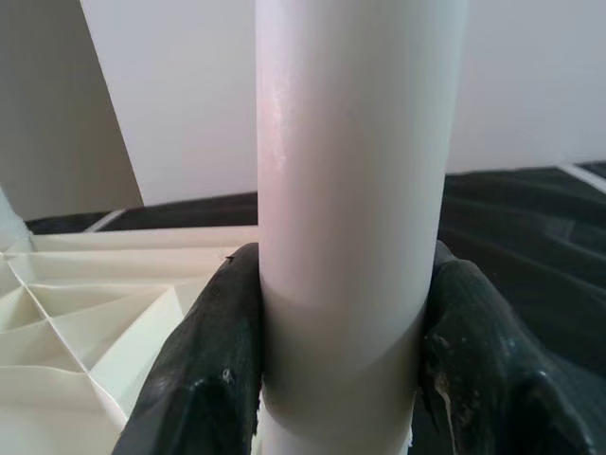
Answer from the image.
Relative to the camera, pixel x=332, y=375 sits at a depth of 2.7 inches.
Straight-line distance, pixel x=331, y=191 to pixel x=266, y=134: 0.6 inches.
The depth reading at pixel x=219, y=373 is 2.2 inches.
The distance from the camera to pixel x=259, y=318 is 2.8 inches.
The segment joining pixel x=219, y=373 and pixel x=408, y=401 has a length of 1.6 inches.
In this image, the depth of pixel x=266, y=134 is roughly 2.6 inches.
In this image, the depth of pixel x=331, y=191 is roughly 2.4 inches.
